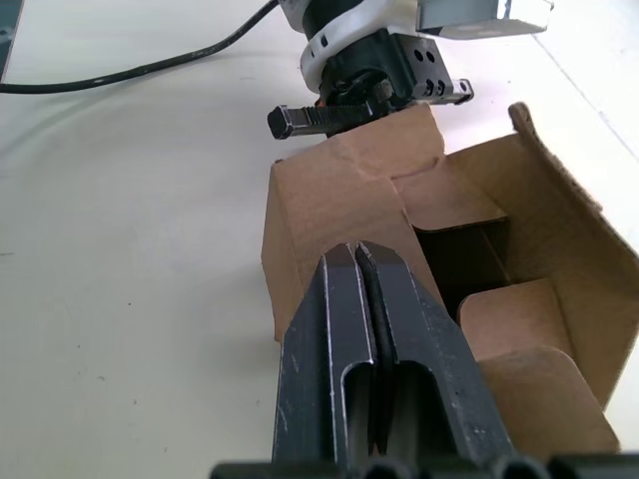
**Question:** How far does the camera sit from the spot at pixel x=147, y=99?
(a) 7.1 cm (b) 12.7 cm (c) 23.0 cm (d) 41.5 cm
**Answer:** (c)

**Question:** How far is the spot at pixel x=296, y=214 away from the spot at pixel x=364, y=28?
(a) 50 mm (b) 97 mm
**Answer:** (b)

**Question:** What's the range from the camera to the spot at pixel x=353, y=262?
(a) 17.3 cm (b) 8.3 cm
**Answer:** (b)

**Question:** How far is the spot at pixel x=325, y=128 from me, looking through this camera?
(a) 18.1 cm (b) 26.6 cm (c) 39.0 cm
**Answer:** (a)

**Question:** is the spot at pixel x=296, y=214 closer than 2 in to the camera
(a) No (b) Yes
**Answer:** (a)

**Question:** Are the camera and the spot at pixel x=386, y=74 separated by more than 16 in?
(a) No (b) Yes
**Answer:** (a)

